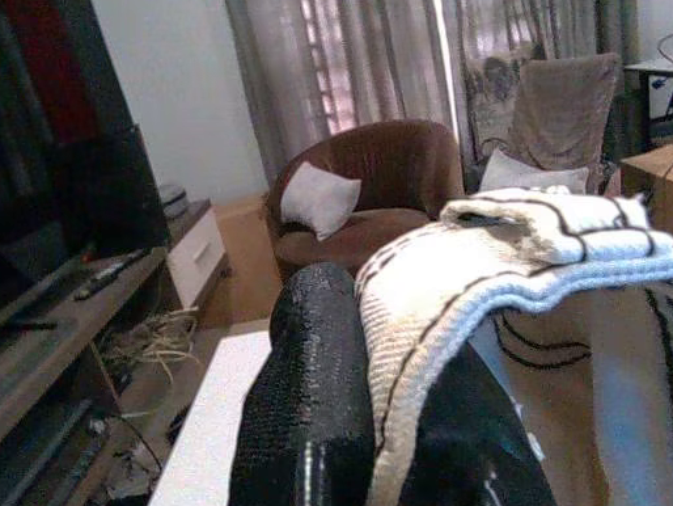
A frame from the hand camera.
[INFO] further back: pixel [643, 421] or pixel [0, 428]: Pixel [0, 428].
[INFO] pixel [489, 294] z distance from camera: 6.2cm.
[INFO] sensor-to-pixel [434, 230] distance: 8.6cm.
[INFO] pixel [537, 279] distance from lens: 6.3cm.
